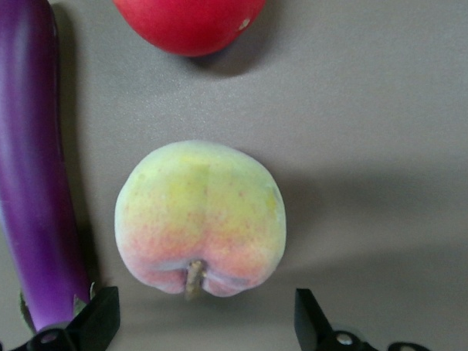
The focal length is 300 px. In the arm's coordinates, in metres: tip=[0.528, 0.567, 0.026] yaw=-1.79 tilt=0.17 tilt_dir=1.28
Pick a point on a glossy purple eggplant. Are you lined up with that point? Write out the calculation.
Glossy purple eggplant: at (22, 154)
Where the gripper would land: (219, 276)
Offset right in the picture: about -0.101 m
Offset up in the picture: about 0.079 m
Picture right, in the arm's axes = (cos(yaw), sin(yaw)) = (cos(-1.79), sin(-1.79)) = (-0.217, -0.976)
Picture up, in the arm's axes = (-sin(yaw), cos(yaw)) = (0.976, -0.217)
Move = offset right * picture right + offset up * picture up = -0.101 * (-0.217, -0.976) + 0.079 * (0.976, -0.217) = (0.099, 0.081) m
New position = tip + move = (0.528, 0.567) + (0.099, 0.081) = (0.627, 0.648) m
Distance to move = sqrt(0.099^2 + 0.081^2) = 0.128 m
Lined up (within 0.02 m)? 0.128 >= 0.02, so no
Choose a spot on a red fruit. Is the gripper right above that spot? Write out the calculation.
Red fruit: at (185, 27)
Where the gripper would land: (219, 276)
Offset right in the picture: about -0.001 m
Offset up in the picture: about 0.131 m
Picture right, in the arm's axes = (cos(yaw), sin(yaw)) = (cos(-1.79), sin(-1.79)) = (-0.217, -0.976)
Picture up, in the arm's axes = (-sin(yaw), cos(yaw)) = (0.976, -0.217)
Move = offset right * picture right + offset up * picture up = -0.001 * (-0.217, -0.976) + 0.131 * (0.976, -0.217) = (0.128, -0.027) m
New position = tip + move = (0.528, 0.567) + (0.128, -0.027) = (0.656, 0.540) m
Distance to move = sqrt(0.128^2 + (-0.027)^2) = 0.131 m
Lined up (within 0.02 m)? 0.131 >= 0.02, so no
